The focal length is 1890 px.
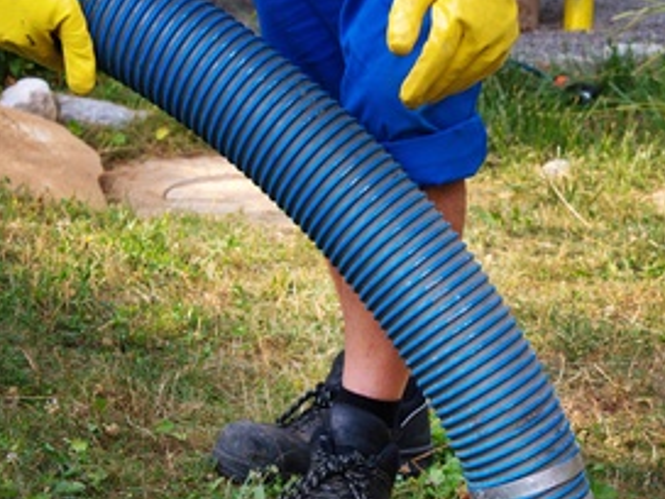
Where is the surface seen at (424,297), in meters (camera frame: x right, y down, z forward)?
(0.10, 0.05, 2.16)

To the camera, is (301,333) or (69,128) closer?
(301,333)

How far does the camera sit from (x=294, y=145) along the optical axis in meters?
2.26

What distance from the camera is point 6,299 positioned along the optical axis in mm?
3382

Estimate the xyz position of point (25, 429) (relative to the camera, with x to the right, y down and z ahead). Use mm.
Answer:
(-454, 267, 2858)

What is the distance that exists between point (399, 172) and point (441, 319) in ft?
0.67

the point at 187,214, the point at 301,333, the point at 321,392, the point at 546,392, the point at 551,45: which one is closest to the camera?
the point at 546,392

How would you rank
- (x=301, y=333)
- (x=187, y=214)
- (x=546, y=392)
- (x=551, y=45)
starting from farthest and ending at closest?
1. (x=551, y=45)
2. (x=187, y=214)
3. (x=301, y=333)
4. (x=546, y=392)

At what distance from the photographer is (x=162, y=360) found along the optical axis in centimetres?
331

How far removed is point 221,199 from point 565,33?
5.90ft

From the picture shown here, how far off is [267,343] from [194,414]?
1.32ft

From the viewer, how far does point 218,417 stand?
308 centimetres

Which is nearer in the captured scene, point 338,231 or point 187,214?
point 338,231

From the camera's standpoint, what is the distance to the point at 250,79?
229cm

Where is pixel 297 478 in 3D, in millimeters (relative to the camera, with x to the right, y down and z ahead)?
(-51, 330, 2737)

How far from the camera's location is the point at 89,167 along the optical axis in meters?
4.50

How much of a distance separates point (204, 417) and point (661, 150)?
6.28ft

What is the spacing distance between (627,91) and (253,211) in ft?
3.83

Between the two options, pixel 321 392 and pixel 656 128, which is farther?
pixel 656 128

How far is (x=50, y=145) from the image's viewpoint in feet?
14.7

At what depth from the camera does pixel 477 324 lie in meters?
2.14

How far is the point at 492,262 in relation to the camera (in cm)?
395

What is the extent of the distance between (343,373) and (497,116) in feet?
6.80
